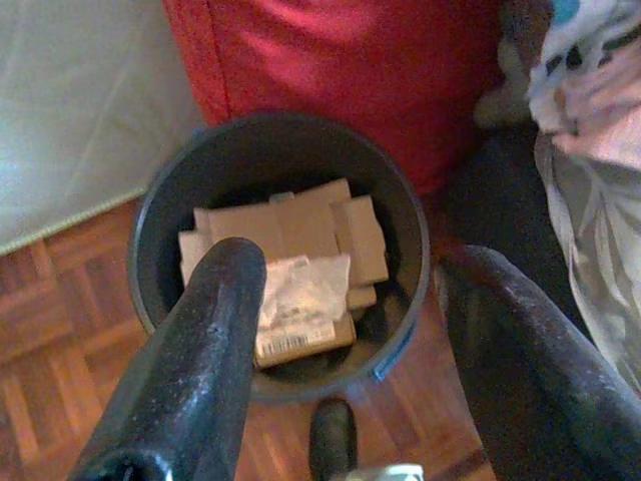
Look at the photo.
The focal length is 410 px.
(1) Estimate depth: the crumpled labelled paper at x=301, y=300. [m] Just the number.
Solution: 0.516
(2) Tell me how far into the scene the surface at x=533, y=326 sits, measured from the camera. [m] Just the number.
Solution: 0.067
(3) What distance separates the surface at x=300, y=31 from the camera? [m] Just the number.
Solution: 0.348
